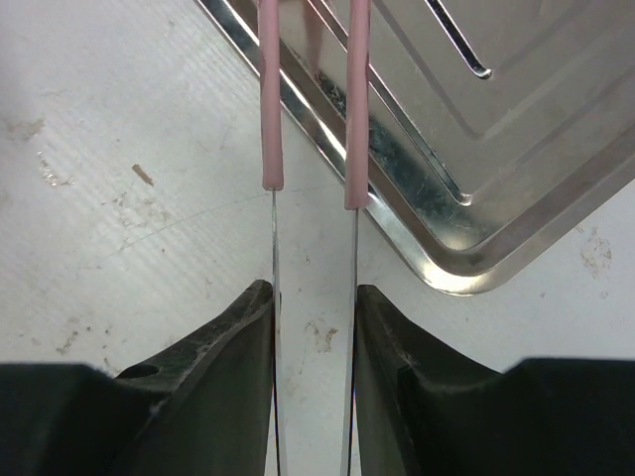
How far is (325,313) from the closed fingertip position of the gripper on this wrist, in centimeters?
8.6

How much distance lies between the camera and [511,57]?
0.211 meters

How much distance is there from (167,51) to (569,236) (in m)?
0.229

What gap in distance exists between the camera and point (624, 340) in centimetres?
25.7

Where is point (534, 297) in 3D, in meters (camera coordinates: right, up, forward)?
(0.124, -0.034, 0.243)

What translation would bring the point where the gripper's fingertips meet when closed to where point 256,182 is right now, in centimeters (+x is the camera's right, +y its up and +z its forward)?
(-2.8, 4.5, 6.3)

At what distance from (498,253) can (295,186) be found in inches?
4.48

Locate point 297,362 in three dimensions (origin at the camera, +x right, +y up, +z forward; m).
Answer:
(-0.011, -0.068, 0.236)

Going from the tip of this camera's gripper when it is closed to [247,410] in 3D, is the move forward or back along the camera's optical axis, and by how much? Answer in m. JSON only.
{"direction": "back", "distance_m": 0.071}

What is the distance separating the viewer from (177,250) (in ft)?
0.707

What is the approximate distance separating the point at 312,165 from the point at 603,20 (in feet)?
0.537

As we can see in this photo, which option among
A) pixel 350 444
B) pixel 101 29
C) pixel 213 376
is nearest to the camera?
pixel 213 376

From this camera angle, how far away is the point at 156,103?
0.653 ft

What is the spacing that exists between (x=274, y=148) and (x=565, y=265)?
19.9 centimetres

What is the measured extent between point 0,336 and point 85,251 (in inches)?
2.49

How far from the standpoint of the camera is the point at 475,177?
0.731ft

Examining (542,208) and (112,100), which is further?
(542,208)

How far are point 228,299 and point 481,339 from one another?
0.474ft

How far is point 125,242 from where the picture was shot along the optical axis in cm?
21.2

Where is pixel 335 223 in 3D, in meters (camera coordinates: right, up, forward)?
(0.010, 0.007, 0.221)

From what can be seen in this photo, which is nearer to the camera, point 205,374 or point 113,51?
point 205,374

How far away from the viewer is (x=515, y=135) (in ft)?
0.722

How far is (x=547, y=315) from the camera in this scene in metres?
0.247

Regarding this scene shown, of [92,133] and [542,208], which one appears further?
[542,208]

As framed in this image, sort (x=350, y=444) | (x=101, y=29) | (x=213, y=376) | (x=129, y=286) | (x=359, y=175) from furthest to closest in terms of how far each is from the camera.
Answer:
(x=350, y=444) → (x=129, y=286) → (x=101, y=29) → (x=359, y=175) → (x=213, y=376)

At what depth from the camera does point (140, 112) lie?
199 mm

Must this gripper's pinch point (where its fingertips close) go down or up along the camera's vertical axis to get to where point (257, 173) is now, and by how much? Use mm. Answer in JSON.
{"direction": "up", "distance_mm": 50}
